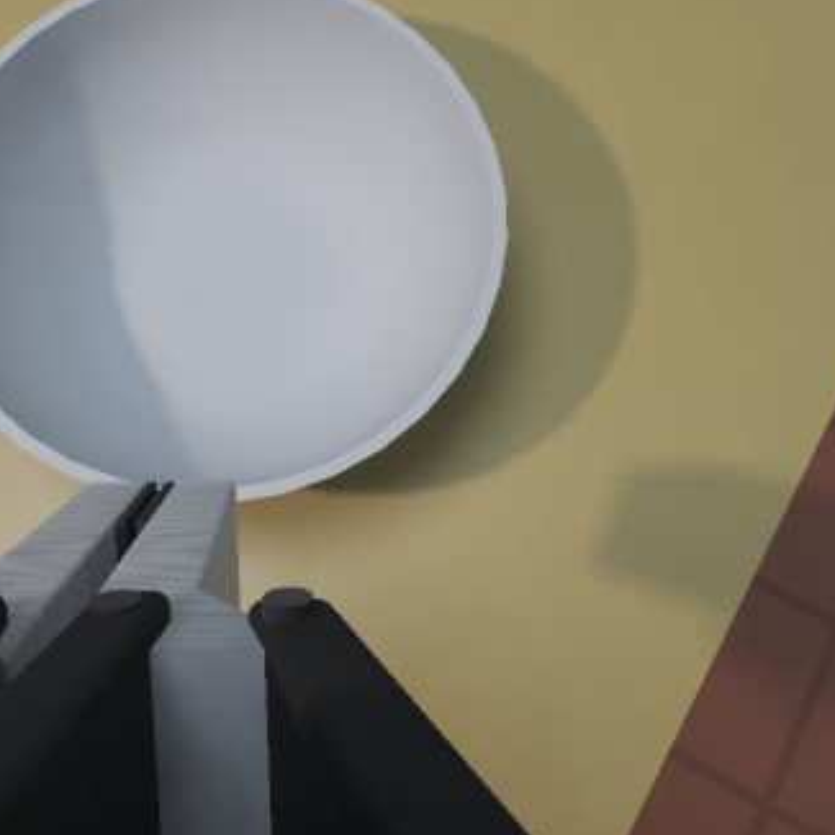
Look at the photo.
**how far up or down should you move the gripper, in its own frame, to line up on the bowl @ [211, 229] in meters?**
up 0.044 m

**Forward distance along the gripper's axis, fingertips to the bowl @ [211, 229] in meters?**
0.132 m

